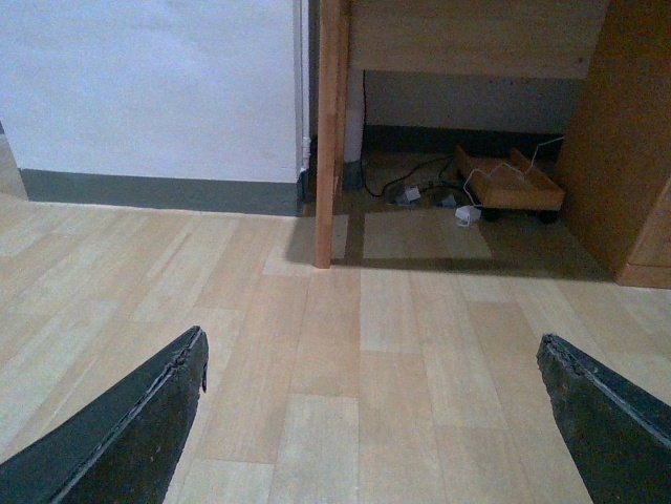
Q: Can you measure point (633,290) to point (141,210)? Answer in centimetres.
A: They're about 135.7cm apart.
Q: Can you measure point (500,314) to point (26,236)? Answer in centimetres.
A: They're about 123.2cm apart.
Q: Can you measure point (326,362) to point (182,403)? Answer in centimetres.
A: They're about 72.4cm apart.
Q: Need the closer of point (141,210) and point (633,290) to the camera.
A: Pretty sure it's point (633,290).
Q: How far into the scene is point (182,403), counting from the camera? Answer in centimetres.
A: Depth: 8.7cm.
Q: Along the viewing direction, how far away is point (500,314)? Answer in centimetres.
A: Its depth is about 93.1cm.
Q: Who is nearer to the camera, point (326,362) or point (26,236)?
A: Point (326,362) is closest.
